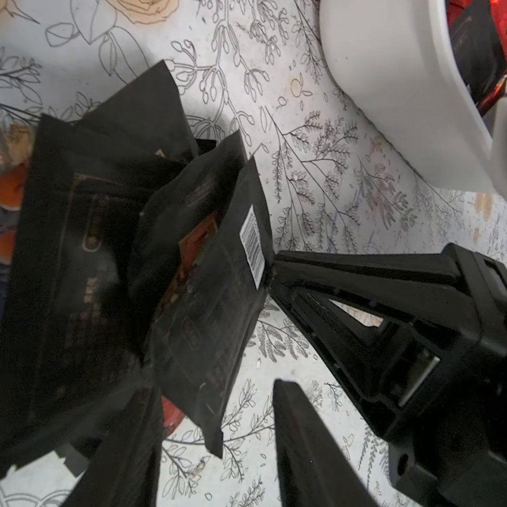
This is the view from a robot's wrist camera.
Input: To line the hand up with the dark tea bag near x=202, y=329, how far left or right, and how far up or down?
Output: Move 0.3 centimetres to the left and 0.2 centimetres up.
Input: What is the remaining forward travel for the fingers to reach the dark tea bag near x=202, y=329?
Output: The dark tea bag near x=202, y=329 is 2.1 centimetres ahead.
